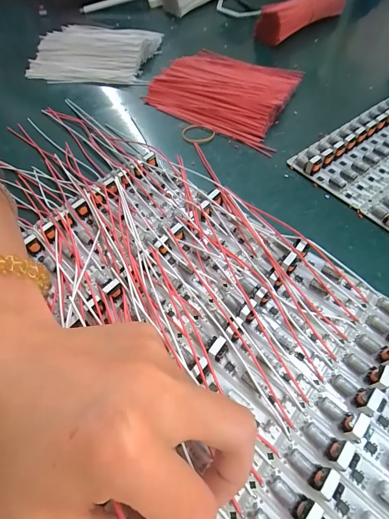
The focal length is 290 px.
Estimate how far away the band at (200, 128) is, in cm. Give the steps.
Endpoints: (182, 130), (212, 140)
Physical span ≈ 3.2 cm
Span in the image = √((212 − 182)² + (140 − 130)²) = 32 px
Depth = focal length × physical span ÷ span in the image = 290 × 3.2 ÷ 32 = 29.0 cm
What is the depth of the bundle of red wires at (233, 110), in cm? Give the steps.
Endpoints: (144, 100), (274, 150)
Physical span ≈ 15.3 cm
Span in the image = √((274 − 144)² + (150 − 100)²) = 139 px
Depth = focal length × physical span ÷ span in the image = 290 × 15.3 ÷ 139 = 31.9 cm
